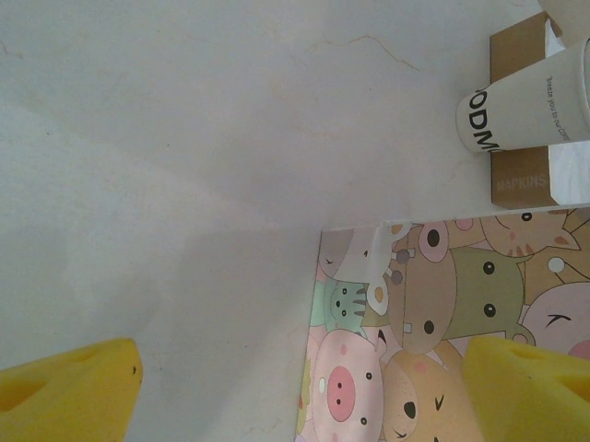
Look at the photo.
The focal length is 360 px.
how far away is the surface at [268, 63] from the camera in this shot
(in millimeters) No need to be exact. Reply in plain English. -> The surface at [268, 63] has a depth from the camera of 237 millimeters.
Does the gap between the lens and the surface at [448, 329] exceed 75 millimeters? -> yes
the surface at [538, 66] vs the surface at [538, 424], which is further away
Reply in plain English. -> Looking at the surface at [538, 66] and the surface at [538, 424], the one further back is the surface at [538, 66].
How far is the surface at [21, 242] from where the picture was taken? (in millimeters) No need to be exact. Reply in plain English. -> The camera sees the surface at [21, 242] at a depth of 155 millimeters.
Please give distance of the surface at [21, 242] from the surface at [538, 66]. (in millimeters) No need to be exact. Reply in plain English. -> The distance from the surface at [21, 242] to the surface at [538, 66] is 393 millimeters.
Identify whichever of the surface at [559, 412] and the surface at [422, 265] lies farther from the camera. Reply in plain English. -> Between the surface at [422, 265] and the surface at [559, 412], the one that lies farther from the camera is the surface at [422, 265].
